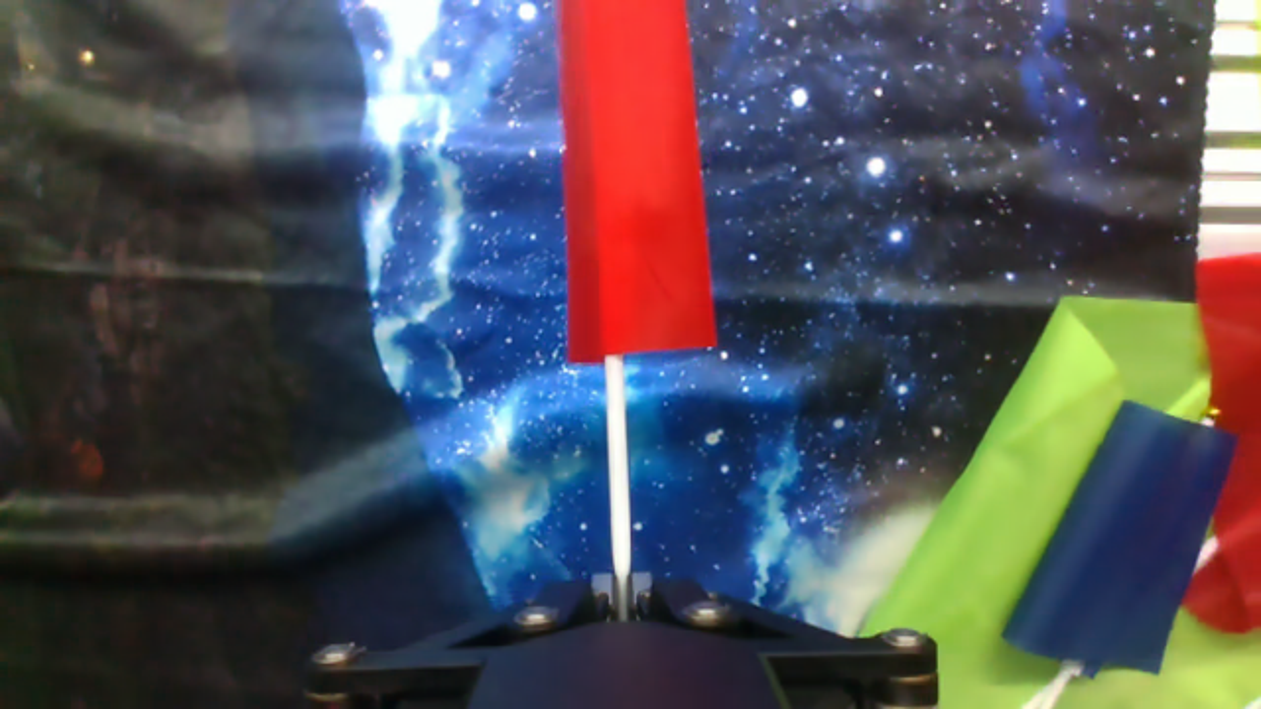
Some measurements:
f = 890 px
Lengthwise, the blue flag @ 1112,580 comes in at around 138 mm.
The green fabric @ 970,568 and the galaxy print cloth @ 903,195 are 199 mm apart.
